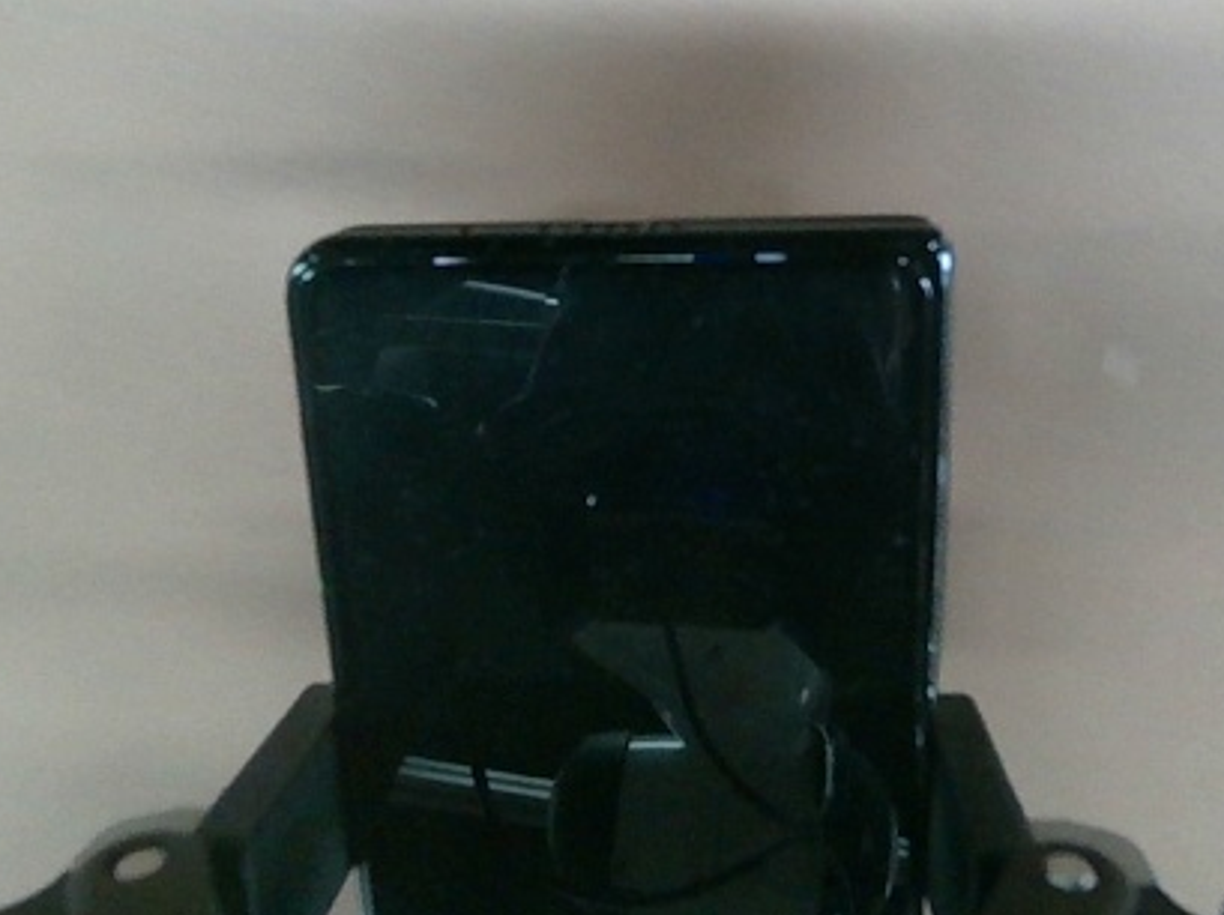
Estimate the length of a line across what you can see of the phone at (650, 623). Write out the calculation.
True span ~ 7.3 cm
Edges: (332, 628), (939, 620)
Span in the image = sqrt((939 - 332)**2 + (628 - 620)**2) = 607 px
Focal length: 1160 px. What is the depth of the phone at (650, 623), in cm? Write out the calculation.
Distance from the camera = focal length * true span / span in the image = 1160 * 7.3 / 607 = 14.0 cm
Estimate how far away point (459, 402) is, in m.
0.13
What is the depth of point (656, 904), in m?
0.15
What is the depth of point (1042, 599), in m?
0.21
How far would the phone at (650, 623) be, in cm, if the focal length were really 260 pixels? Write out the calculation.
Distance from the camera = focal length * true span / span in the image = 260 * 7.3 / 607 = 3.1 cm
